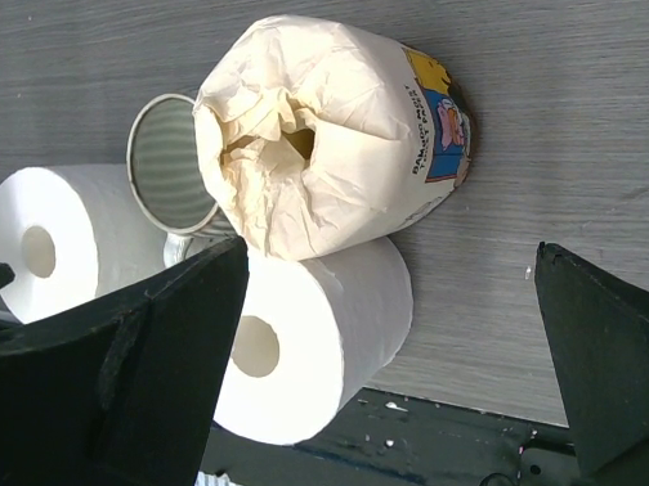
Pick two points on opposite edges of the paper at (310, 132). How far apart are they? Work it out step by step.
Physical span ≈ 14.7 cm
Opposite edges: (200, 169), (455, 84)
Span in the image = √((455 − 200)² + (169 − 84)²) = 269 px
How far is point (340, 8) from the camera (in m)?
0.340
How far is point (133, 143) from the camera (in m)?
0.320
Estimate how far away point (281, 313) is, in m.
0.257
